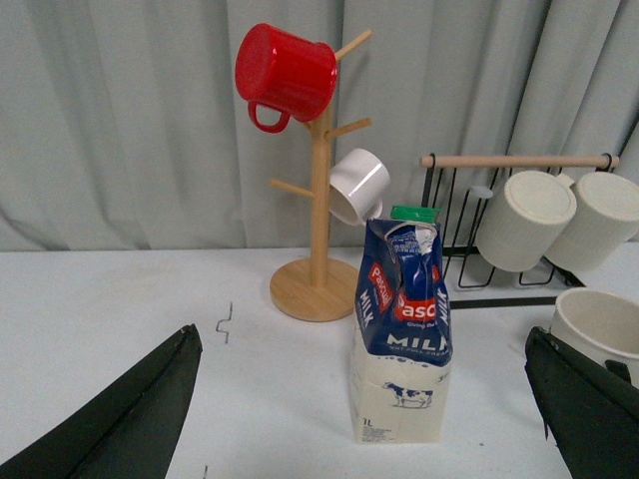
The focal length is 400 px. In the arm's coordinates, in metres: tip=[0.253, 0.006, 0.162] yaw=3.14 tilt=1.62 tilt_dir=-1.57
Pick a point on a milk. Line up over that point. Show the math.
Milk: at (401, 344)
Going straight down, the gripper lands: below the image
Error right in the image ≈ 0.053 m
Error up in the image ≈ 0.129 m
Image right, in the arm's axes = (cos(yaw), sin(yaw)) = (cos(3.14), sin(3.14)) = (-1.000, 0.002)
Image up, in the arm's axes = (-sin(yaw), cos(yaw)) = (-0.002, -1.000)
Move = error right × image right + error up × image up = 0.053 × (-1.000, 0.002) + 0.129 × (-0.002, -1.000) = (-0.053, -0.129) m
Target = tip + move = (0.253, 0.006) + (-0.053, -0.129) = (0.200, -0.123) m
Distance to move = √((-0.053)² + (-0.129)²) = 0.139 m
Lined up already (within 0.02 m)? 0.139 ≥ 0.02, so no
